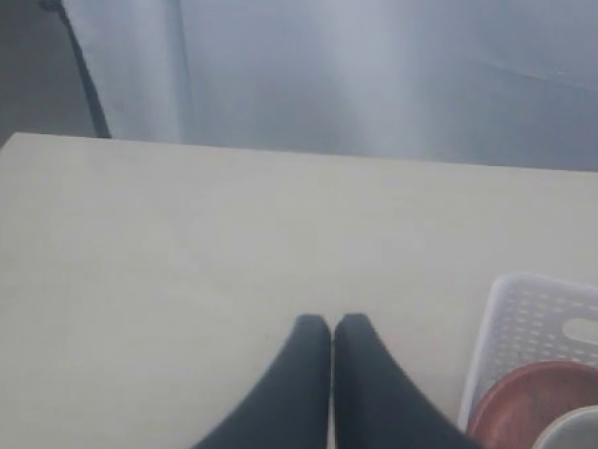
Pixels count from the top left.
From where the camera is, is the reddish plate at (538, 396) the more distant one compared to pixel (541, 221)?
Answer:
No
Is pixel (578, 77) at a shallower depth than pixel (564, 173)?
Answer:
No
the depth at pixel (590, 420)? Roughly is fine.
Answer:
30 centimetres
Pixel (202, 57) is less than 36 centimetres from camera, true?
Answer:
No
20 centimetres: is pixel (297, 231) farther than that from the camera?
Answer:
Yes
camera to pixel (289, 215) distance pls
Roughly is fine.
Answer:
57 centimetres
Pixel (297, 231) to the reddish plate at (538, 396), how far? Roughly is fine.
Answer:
25 centimetres
